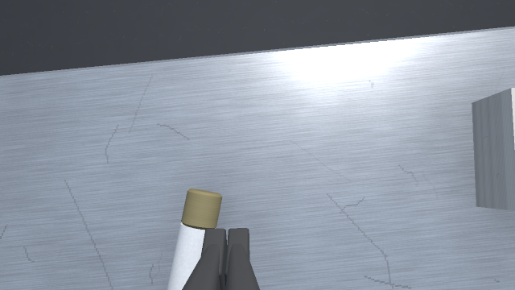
pixel (x=472, y=233) left or right of hand: Right
fingers-to-pixel (x=262, y=115) vertical offset, tool frame: 3.1 cm up
pixel (x=434, y=192) from fingertips, gripper axes: 8.8 cm to the right / 0.5 cm up / 2.3 cm forward
side offset from the jaws to pixel (x=262, y=115): 1.4 cm to the right
pixel (x=262, y=115) forward offset from the jaw tips along the approach axis: 4.6 cm
